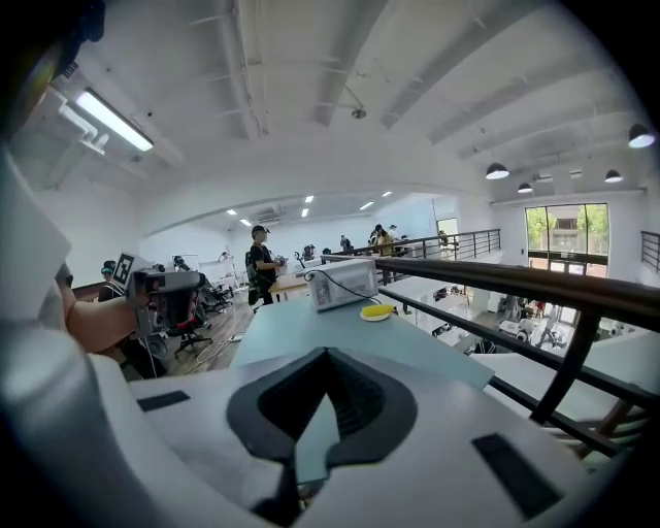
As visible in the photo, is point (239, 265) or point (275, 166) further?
point (239, 265)

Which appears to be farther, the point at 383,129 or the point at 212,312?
the point at 212,312

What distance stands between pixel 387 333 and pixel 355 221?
616.5 centimetres

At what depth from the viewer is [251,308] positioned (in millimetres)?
3447

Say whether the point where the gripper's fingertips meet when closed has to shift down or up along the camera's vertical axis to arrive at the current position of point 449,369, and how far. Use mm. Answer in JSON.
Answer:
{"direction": "down", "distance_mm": 246}

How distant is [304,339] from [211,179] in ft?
9.946

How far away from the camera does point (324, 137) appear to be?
2490 mm

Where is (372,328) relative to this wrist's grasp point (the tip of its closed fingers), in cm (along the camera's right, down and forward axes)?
(19.3, 22.4, 55.3)

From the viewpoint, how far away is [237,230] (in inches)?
206.32

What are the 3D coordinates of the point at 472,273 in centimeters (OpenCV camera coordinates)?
(44.4, 2.2, 38.9)

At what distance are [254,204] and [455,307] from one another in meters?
6.263

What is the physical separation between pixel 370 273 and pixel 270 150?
9.282 ft

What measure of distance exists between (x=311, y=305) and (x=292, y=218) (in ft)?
17.476

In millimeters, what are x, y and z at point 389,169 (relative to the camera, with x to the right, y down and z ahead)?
(1247, -2094, 2913)

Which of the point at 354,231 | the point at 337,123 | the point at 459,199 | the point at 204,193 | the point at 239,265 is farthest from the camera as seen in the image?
the point at 354,231

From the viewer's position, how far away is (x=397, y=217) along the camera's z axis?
6.428 meters

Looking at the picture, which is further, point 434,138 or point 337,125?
point 434,138

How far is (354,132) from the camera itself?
8.618 ft

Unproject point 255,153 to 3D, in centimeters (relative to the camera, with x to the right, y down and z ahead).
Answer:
(-133.7, -200.3, 221.7)

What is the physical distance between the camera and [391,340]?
1.801 feet

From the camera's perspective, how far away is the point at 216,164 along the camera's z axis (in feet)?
6.774

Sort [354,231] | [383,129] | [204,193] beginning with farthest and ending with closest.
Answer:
1. [354,231]
2. [383,129]
3. [204,193]

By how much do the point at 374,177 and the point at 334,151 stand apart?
956mm

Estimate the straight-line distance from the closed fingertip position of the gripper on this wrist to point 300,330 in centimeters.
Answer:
71.2

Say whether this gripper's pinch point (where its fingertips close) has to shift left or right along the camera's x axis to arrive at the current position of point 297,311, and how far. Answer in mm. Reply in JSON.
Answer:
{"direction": "left", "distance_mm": 217}

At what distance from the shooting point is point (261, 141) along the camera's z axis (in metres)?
2.209

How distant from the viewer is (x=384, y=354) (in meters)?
0.481
